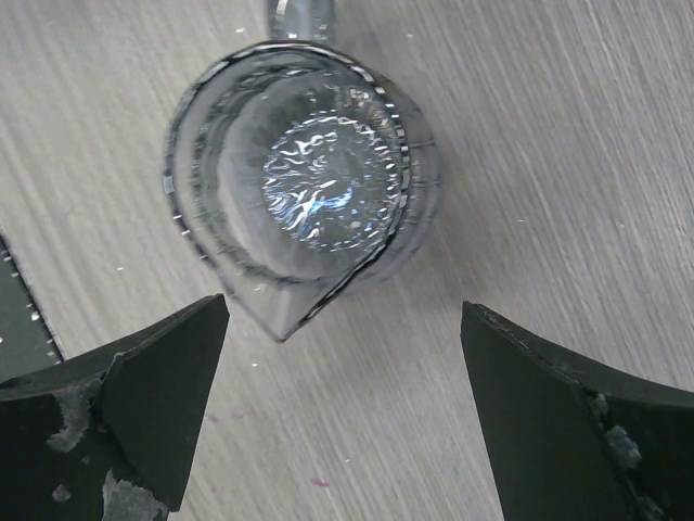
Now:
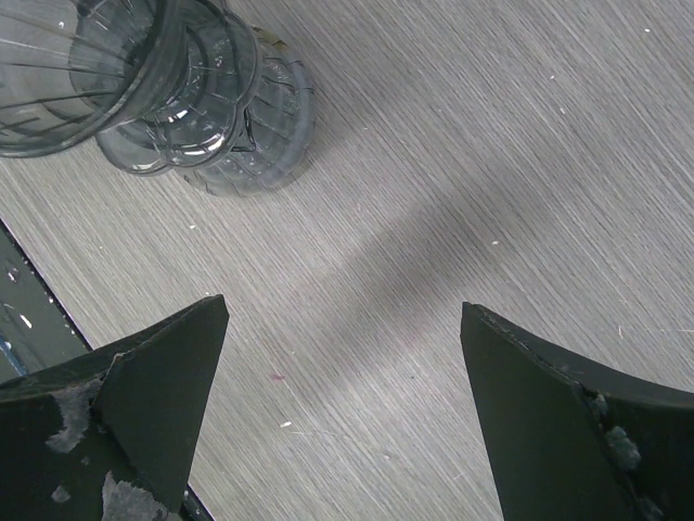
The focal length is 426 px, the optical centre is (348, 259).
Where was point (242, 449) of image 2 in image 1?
out of view
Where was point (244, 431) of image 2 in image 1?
out of view
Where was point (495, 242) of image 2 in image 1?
hidden
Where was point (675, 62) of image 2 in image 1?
out of view
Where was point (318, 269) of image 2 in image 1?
[407, 374]
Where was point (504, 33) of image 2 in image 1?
out of view
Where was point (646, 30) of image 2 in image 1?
out of view
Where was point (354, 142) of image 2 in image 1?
[498, 233]
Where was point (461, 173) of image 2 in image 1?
[620, 308]
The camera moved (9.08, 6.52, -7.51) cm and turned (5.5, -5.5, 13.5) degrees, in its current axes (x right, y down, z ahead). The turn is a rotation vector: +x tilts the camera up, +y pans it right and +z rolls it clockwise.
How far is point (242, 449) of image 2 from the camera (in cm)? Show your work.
In image 1: out of view, so can't triangulate
Depth by eye ≈ 31.4 cm
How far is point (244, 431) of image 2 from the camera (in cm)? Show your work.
In image 1: out of view, so can't triangulate
Depth by eye ≈ 31.3 cm
